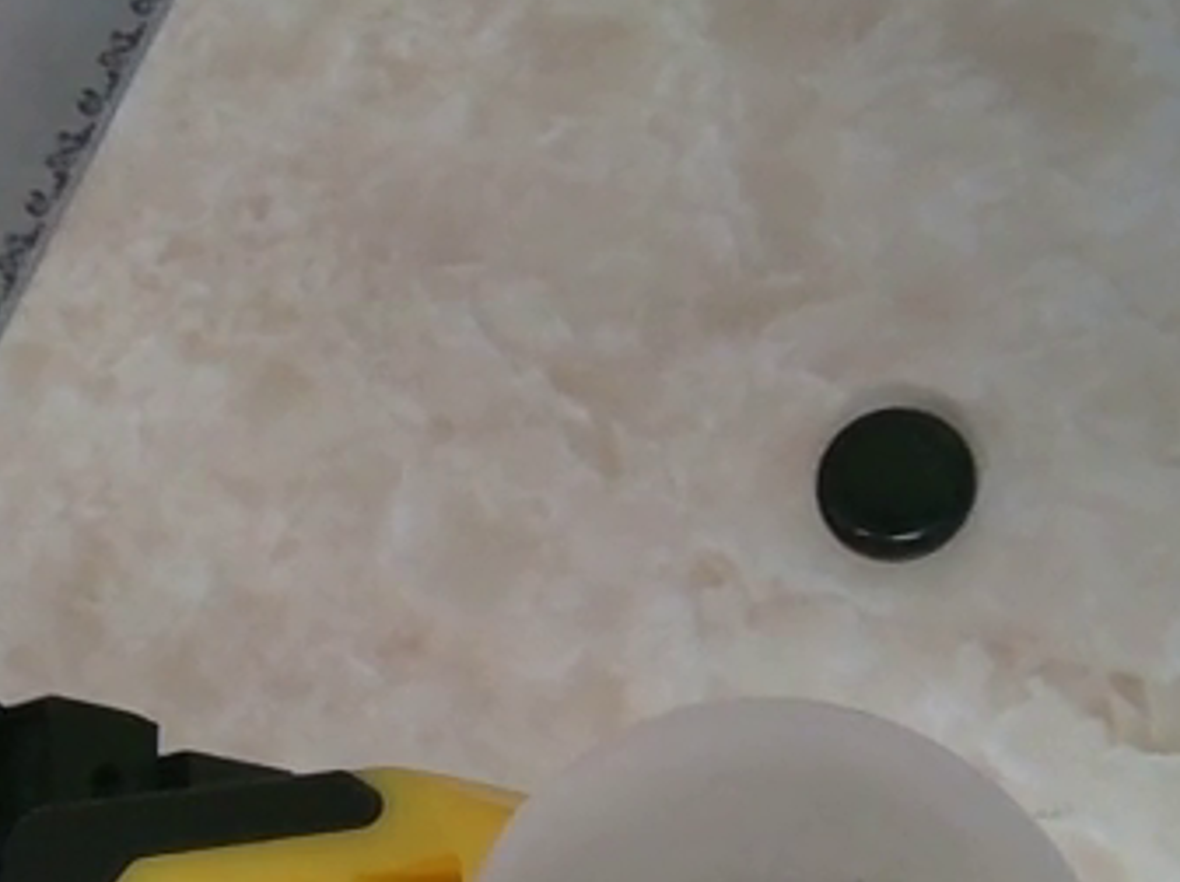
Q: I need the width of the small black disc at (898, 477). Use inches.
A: 1.9 in
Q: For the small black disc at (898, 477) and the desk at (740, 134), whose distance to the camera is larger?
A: the desk
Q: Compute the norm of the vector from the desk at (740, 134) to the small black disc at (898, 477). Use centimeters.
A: 15.3 cm
